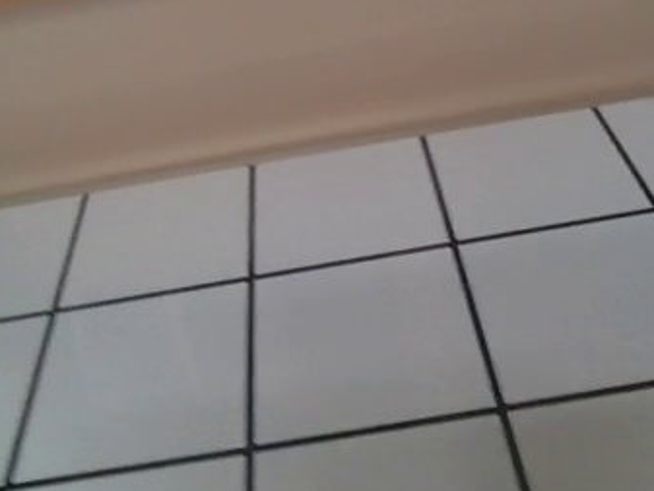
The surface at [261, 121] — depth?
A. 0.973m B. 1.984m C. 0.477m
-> C. 0.477m
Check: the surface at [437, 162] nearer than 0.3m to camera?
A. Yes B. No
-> B. No
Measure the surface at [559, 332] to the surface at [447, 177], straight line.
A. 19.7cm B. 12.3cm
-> B. 12.3cm
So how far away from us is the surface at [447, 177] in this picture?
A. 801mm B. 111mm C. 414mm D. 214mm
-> C. 414mm
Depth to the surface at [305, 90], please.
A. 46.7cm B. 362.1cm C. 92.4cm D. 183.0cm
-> A. 46.7cm
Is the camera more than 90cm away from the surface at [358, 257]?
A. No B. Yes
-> A. No
